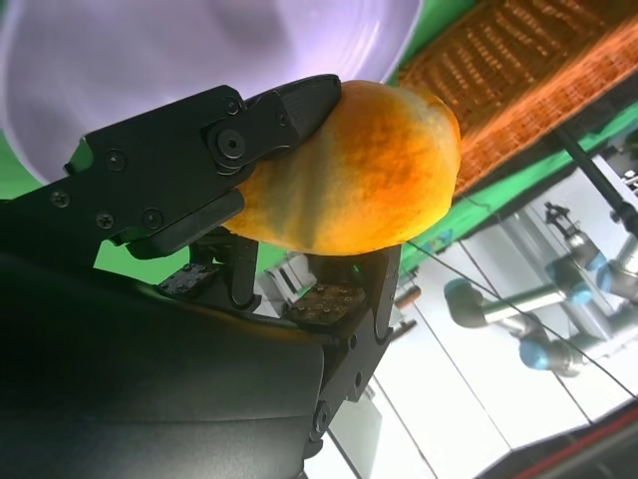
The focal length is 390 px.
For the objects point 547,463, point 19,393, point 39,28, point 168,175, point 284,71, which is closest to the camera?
point 19,393

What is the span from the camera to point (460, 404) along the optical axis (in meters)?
2.013

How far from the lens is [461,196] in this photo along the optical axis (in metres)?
0.844

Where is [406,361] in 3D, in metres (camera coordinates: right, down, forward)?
(0.445, 0.658, 2.068)

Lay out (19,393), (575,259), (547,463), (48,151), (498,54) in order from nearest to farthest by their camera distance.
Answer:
(19,393) < (48,151) < (498,54) < (575,259) < (547,463)

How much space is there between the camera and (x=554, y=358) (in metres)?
1.552

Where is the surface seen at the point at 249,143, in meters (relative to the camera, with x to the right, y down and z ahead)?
(-0.015, -0.020, 0.082)

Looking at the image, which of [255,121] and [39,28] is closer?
[255,121]

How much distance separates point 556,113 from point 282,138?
1.340 ft

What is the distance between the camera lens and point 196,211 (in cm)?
7.7

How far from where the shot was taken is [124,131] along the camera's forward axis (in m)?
0.068

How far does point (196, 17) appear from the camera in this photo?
0.528 ft

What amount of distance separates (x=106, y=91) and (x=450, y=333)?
2140mm

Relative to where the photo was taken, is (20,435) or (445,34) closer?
(20,435)

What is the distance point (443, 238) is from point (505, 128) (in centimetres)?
60.2

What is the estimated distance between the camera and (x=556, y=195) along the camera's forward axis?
1922mm

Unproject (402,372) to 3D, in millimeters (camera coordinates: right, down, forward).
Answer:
(423, 715, 2061)

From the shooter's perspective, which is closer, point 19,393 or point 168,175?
point 19,393

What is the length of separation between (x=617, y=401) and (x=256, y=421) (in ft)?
7.518

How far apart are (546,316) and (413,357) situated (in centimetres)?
70.2

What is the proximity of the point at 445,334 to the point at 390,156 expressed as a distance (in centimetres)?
216.3

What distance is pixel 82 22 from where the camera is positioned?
0.448ft

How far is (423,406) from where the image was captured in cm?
202.5
